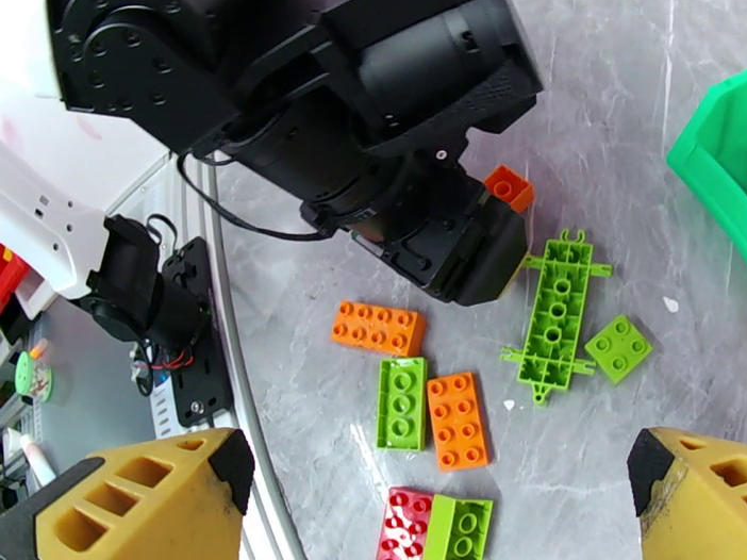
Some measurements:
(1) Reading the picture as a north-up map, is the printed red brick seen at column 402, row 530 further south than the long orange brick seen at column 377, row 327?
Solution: yes
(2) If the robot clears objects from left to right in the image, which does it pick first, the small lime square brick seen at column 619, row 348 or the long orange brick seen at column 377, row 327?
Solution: the long orange brick
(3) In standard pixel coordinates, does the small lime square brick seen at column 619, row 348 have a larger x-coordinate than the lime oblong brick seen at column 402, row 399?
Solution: yes
